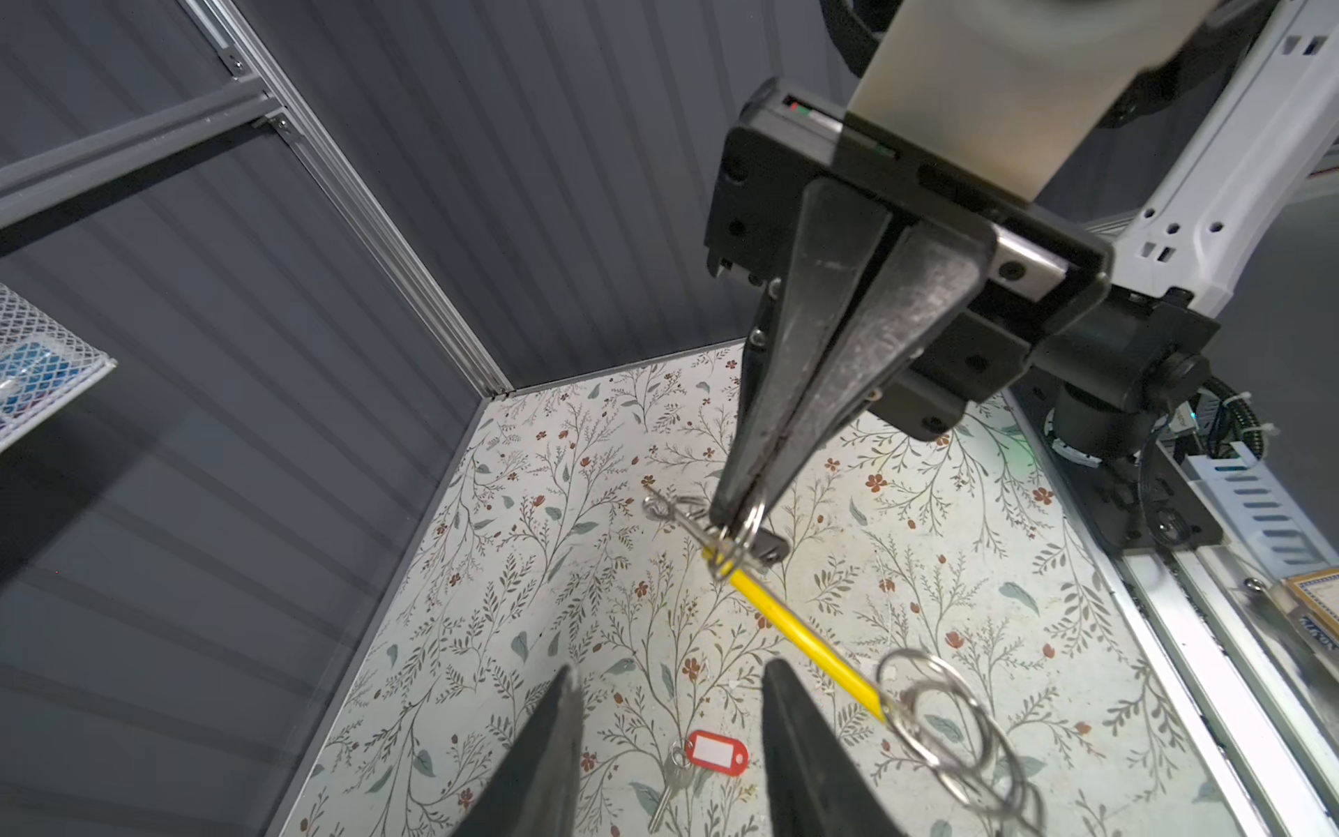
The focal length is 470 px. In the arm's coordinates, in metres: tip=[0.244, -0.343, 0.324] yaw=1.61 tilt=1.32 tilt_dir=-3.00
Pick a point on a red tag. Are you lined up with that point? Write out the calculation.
Red tag: pixel (713, 754)
Going straight down, the gripper lands: below the picture
Offset right in the picture ≈ -0.083 m
Offset up in the picture ≈ 0.067 m
Picture right, in the arm's axes = (cos(yaw), sin(yaw)) = (cos(1.61), sin(1.61)) = (-0.039, 0.999)
Picture up, in the arm's axes = (-sin(yaw), cos(yaw)) = (-0.999, -0.039)
Move = offset right × picture right + offset up × picture up = -0.083 × (-0.039, 0.999) + 0.067 × (-0.999, -0.039) = (-0.064, -0.086) m
Target = tip + move = (0.244, -0.343) + (-0.064, -0.086) = (0.180, -0.429) m
Length of the move = √((-0.064)² + (-0.086)²) = 0.107 m
Lined up (within 0.02 m)? 0.107 ≥ 0.02, so no
